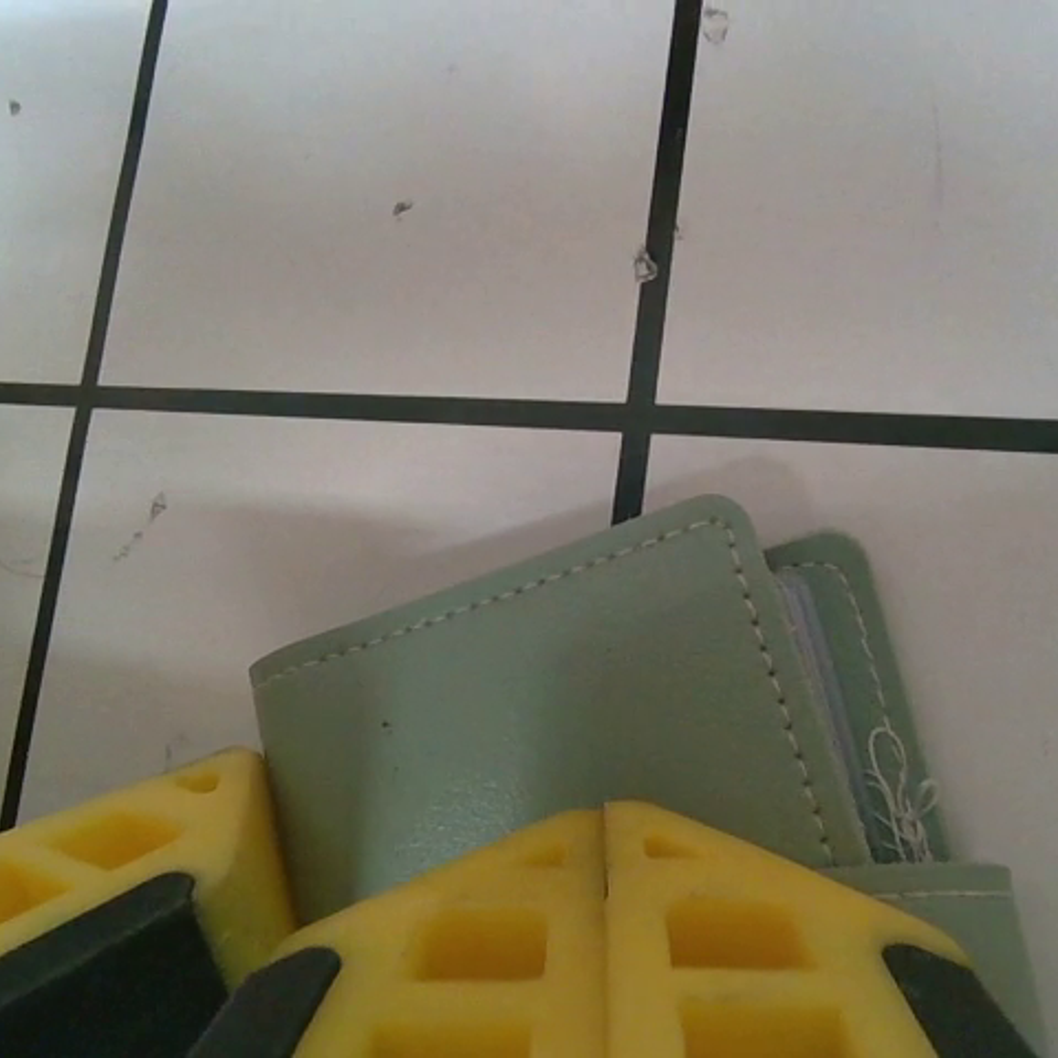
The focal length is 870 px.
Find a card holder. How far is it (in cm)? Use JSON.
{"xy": [545, 686], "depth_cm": 10.3}
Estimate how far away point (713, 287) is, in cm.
11.4
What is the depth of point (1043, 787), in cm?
9.4
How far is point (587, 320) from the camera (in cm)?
12.0
